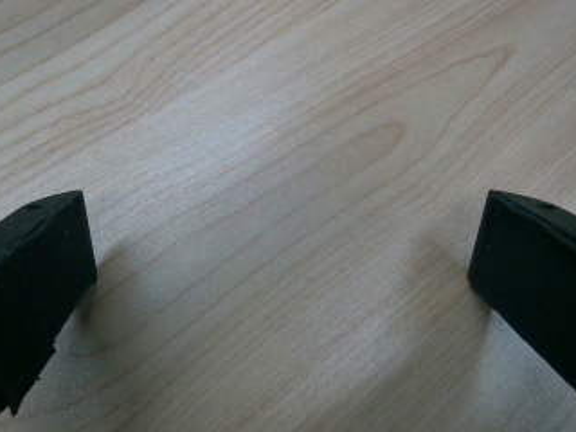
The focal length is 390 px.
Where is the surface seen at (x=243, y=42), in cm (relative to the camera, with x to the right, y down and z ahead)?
(-1.4, -5.6, 12.6)

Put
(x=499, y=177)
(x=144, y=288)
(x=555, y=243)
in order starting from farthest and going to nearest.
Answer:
(x=499, y=177)
(x=144, y=288)
(x=555, y=243)

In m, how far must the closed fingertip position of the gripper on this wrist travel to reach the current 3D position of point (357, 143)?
0.030

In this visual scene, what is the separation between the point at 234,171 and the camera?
108 millimetres

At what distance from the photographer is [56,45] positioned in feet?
0.390

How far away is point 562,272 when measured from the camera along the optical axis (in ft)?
0.229

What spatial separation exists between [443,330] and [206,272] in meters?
0.059

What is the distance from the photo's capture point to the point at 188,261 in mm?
97

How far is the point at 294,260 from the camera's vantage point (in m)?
0.100

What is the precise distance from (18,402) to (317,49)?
120 millimetres

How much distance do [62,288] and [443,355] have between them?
8.5 centimetres

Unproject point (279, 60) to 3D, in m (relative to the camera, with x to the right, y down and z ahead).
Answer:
(-0.003, -0.049, 0.124)

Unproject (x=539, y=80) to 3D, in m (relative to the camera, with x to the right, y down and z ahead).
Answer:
(0.079, -0.043, 0.130)

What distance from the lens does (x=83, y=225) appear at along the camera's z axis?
7.9 centimetres

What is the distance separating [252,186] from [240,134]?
17mm

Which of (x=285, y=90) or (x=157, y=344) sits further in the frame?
(x=285, y=90)

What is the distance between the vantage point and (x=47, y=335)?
6.7cm

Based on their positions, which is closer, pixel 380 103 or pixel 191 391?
pixel 191 391

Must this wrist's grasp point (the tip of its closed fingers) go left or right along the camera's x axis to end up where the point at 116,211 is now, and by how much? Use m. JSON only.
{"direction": "left", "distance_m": 0.046}

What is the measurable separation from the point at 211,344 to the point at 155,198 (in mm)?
41

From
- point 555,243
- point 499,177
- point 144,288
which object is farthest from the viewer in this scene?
point 499,177

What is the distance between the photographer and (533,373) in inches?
3.72

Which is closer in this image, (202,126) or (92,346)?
(92,346)

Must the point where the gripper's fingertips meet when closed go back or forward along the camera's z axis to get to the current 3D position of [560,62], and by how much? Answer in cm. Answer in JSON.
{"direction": "forward", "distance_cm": 2.1}

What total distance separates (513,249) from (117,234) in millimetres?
90

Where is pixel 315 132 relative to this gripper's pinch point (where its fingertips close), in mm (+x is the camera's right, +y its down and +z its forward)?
(7, -26, 3)

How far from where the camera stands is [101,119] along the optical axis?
0.362 ft
